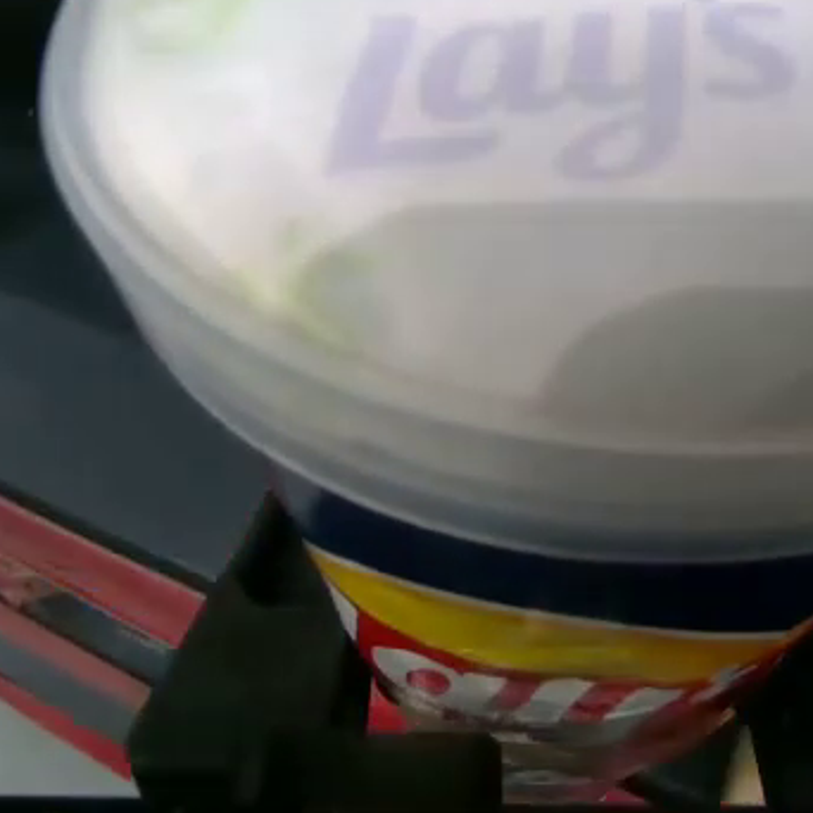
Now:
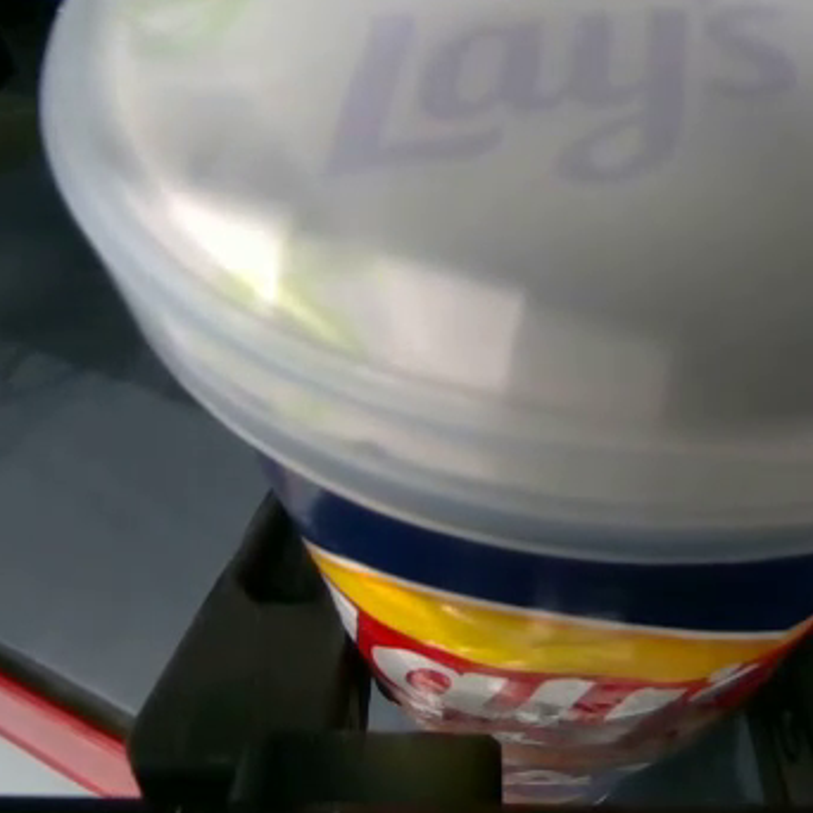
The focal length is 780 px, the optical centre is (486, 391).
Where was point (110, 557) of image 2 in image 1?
[204, 490]
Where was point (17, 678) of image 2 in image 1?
[138, 567]
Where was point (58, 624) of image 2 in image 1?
[167, 533]
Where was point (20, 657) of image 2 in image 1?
[140, 553]
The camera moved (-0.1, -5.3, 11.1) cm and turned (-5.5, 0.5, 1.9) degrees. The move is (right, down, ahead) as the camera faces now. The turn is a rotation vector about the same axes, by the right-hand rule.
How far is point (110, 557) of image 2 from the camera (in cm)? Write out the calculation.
In image 1: (204, 490)
Lens distortion: small
Without the rotation = (204, 490) rotated by (5.5, -0.5, -1.9) degrees = (201, 424)
Disparity in y = 424 − 557 = -133 px
Pixels from centre = 424 − 391 = 33 px
Depth = (focal length × move down − pixels from centre × move ahead) / disparity = (780 × (-5.3) − 33 × 11.1) / (-133) = (-4134 − 366.3) / (-133) = -4500.3 / (-133) = 33.8 cm
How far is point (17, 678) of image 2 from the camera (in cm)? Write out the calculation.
In image 1: (138, 567)
Lens distortion: small
Without the rotation = (138, 567) rotated by (5.5, -0.5, -1.9) degrees = (141, 502)
Disparity in y = 502 − 678 = -176 px
Pixels from centre = 502 − 391 = 111 px
Depth = (focal length × move down − pixels from centre × move ahead) / disparity = (780 × (-5.3) − 111 × 11.1) / (-176) = (-4134 − 1232.1) / (-176) = -5366.1 / (-176) = 30.5 cm
